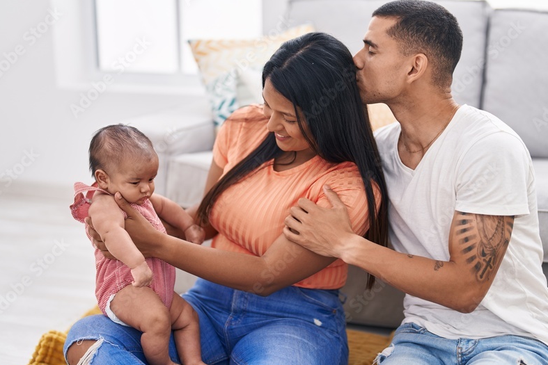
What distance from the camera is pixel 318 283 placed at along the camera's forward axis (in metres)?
1.58

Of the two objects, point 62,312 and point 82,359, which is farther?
point 62,312

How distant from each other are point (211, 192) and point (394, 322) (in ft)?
2.54

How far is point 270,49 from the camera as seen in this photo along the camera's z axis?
247 cm

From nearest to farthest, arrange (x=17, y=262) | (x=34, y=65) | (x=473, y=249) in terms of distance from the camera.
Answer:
(x=473, y=249) < (x=17, y=262) < (x=34, y=65)

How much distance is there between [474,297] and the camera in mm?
1346

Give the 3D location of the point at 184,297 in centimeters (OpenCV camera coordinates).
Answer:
(-22, 28, 170)

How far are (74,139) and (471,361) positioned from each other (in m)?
2.58

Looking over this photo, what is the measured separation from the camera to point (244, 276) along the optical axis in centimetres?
148

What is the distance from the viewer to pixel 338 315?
162 cm

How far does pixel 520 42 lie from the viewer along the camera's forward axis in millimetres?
2323

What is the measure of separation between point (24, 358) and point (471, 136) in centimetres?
138

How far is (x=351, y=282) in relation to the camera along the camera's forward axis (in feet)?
6.71

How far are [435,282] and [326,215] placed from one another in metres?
0.26

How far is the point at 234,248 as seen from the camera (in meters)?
1.61

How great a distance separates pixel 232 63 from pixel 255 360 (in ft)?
4.37

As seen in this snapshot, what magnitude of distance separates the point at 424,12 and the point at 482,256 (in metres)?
0.51

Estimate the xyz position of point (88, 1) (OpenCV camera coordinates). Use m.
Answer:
(-0.94, -0.92, 3.55)

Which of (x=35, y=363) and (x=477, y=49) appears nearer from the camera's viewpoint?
(x=35, y=363)

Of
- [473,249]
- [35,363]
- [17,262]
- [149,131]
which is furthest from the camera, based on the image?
[17,262]

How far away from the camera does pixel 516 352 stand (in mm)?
1345

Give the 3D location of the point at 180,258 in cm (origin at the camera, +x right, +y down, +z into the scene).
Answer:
(-20, 16, 148)

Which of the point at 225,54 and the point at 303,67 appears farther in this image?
the point at 225,54
